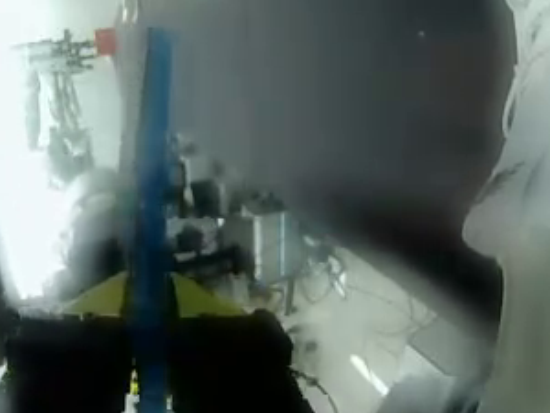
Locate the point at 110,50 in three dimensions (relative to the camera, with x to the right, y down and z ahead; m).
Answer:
(-1.780, -1.729, 3.754)

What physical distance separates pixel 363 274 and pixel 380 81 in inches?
59.43

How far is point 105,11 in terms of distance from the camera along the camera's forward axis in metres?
3.90

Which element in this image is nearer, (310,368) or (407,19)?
(407,19)

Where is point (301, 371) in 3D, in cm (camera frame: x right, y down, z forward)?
(25.5, 115.9, 257.7)

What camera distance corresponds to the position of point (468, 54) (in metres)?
0.25

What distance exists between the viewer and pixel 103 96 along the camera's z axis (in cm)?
398.5

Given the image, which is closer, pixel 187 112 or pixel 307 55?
pixel 307 55

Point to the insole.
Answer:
[151,133]

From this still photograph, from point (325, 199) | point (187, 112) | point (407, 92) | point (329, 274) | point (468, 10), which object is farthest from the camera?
point (329, 274)

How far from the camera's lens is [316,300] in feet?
7.30

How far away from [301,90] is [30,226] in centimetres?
468.5

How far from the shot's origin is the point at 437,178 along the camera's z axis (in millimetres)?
313

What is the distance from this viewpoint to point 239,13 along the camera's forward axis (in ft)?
1.93

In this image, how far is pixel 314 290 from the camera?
223.0 cm

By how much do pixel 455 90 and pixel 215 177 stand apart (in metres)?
2.34

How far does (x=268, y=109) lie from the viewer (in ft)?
1.93

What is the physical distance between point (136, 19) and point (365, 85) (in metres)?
1.60
